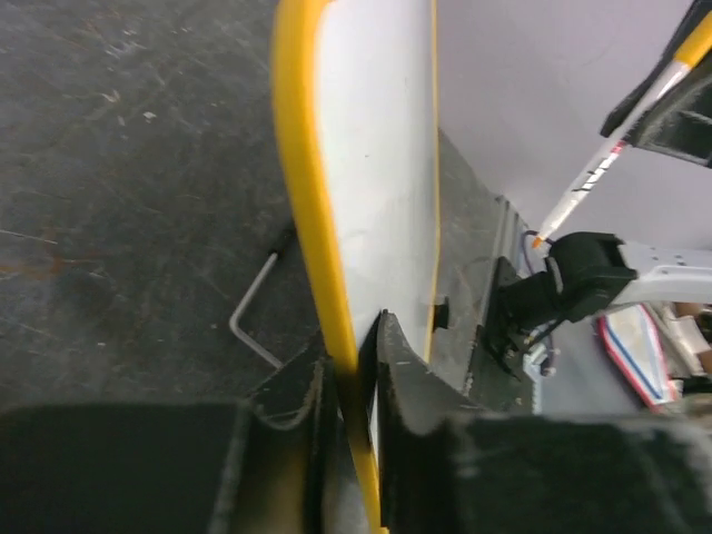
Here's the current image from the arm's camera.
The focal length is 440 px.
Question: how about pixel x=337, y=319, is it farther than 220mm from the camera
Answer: No

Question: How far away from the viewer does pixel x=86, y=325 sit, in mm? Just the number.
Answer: 212

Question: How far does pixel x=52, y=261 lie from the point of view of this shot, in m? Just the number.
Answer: 0.214

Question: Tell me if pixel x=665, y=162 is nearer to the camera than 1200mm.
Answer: Yes

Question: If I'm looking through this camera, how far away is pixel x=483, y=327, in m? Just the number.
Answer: 0.512

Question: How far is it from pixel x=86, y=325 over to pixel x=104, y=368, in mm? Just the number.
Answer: 23

